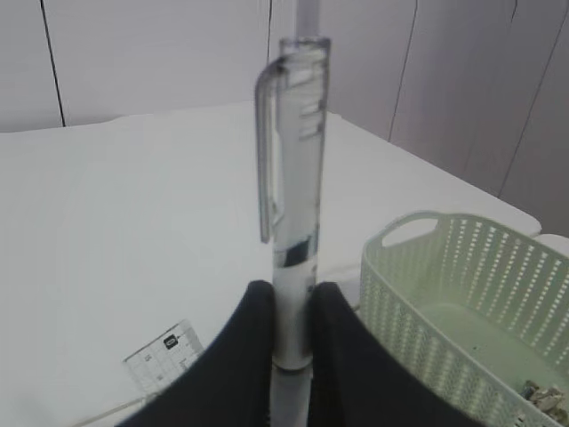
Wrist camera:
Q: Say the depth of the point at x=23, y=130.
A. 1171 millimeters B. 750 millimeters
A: B
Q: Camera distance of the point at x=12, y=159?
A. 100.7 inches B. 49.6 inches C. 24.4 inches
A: C
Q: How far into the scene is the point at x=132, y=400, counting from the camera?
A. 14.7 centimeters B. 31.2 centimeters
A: B
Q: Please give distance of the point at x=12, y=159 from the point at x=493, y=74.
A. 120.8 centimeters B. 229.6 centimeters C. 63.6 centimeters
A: A
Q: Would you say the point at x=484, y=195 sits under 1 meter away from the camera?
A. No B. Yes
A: B
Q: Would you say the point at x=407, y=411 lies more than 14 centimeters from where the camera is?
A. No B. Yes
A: A
